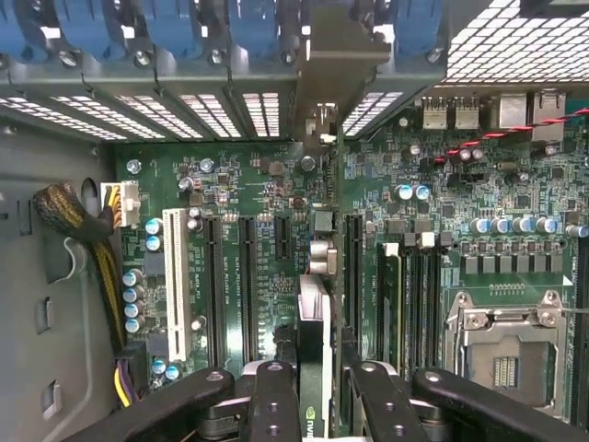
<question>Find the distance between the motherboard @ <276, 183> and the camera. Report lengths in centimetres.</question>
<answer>21.0</answer>
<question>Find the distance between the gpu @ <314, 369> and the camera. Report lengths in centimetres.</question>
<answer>12.2</answer>
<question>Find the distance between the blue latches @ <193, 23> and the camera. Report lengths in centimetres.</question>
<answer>8.6</answer>
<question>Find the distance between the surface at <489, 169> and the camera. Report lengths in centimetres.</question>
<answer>21.2</answer>
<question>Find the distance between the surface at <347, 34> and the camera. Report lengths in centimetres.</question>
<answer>8.7</answer>
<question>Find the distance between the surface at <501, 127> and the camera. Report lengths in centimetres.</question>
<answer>18.3</answer>
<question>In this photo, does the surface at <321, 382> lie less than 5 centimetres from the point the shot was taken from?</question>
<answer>Nope</answer>
